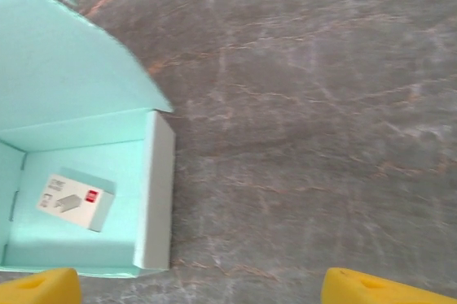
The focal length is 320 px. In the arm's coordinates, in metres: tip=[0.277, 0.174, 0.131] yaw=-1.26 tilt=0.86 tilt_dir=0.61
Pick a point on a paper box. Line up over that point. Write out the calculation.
Paper box: pixel (28, 74)
Going straight down, the gripper lands at: (261, 282)
Error right in the image ≈ -0.105 m
Error up in the image ≈ 0.107 m
Image right, in the arm's axes = (cos(yaw), sin(yaw)) = (cos(-1.26), sin(-1.26)) = (0.306, -0.952)
Image up, in the arm's axes = (-sin(yaw), cos(yaw)) = (0.952, 0.306)
Move = error right × image right + error up × image up = -0.105 × (0.306, -0.952) + 0.107 × (0.952, 0.306) = (0.070, 0.133) m
Target = tip + move = (0.277, 0.174) + (0.070, 0.133) = (0.347, 0.307) m
Distance to move = √(0.070² + 0.133²) = 0.150 m
Lined up already (within 0.02 m)? 0.150 ≥ 0.02, so no
